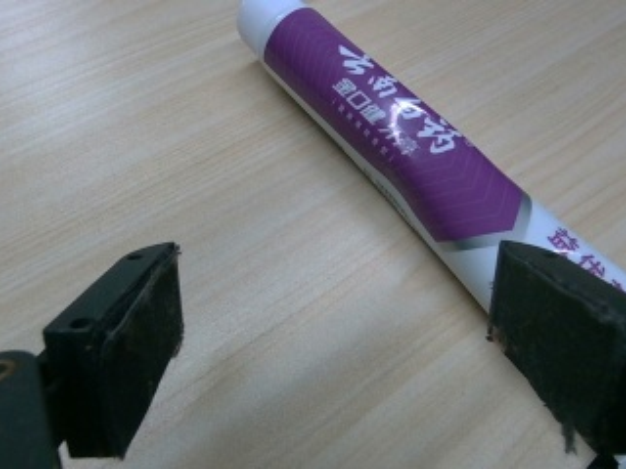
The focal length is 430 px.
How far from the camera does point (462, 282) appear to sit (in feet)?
0.449

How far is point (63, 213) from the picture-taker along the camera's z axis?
0.146 m

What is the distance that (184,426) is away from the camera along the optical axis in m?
0.115

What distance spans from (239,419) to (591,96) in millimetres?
199

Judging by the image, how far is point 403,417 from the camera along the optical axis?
120mm

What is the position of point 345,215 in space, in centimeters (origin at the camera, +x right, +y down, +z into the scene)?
(1.1, -0.7, 15.2)

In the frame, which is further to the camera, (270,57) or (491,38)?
(491,38)

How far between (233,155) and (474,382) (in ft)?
0.374

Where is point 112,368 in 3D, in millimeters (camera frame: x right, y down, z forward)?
(-31, 21, 64)

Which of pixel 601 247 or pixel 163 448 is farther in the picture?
pixel 601 247

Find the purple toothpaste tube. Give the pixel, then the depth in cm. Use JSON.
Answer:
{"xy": [398, 137], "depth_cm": 13.6}

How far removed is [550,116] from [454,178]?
8.7 centimetres

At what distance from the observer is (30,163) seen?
15.6 cm

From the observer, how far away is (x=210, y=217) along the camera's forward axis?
0.488 feet

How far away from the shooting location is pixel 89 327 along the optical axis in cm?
6.1

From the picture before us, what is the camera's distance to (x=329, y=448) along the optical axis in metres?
0.114

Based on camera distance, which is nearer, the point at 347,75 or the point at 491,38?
the point at 347,75

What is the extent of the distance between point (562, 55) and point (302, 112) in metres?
0.133
